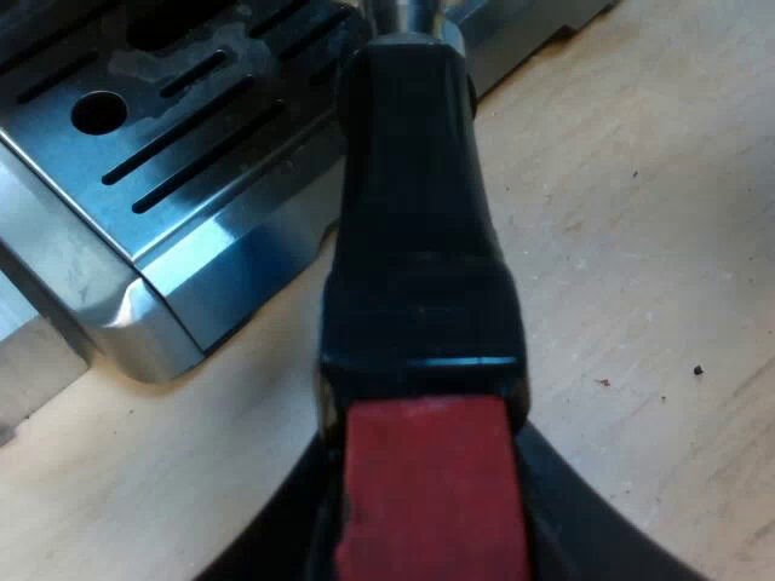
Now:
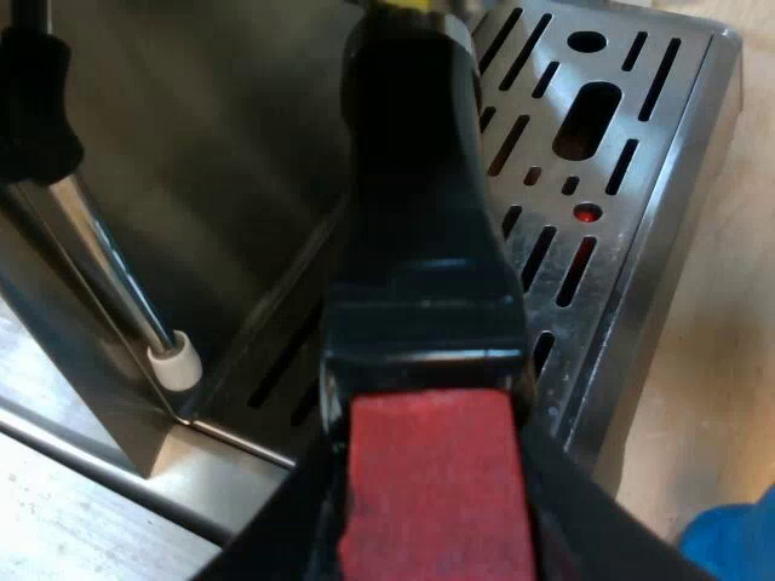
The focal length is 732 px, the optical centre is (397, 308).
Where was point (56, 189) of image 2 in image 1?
out of view
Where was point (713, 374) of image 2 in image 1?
hidden
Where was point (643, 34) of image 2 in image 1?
out of view
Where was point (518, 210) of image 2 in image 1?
out of view
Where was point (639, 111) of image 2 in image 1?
out of view
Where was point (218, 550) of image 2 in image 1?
on the gripper
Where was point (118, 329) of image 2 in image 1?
out of view
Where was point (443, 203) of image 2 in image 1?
moved
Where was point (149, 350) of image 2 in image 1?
out of view
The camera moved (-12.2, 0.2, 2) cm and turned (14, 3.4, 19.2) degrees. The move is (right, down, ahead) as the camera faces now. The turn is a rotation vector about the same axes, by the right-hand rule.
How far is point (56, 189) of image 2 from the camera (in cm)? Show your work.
In image 1: out of view, so can't triangulate
Depth by eye ~ 15.8 cm
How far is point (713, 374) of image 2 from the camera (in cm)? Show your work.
In image 1: hidden, so can't triangulate
Depth by eye ~ 30.3 cm
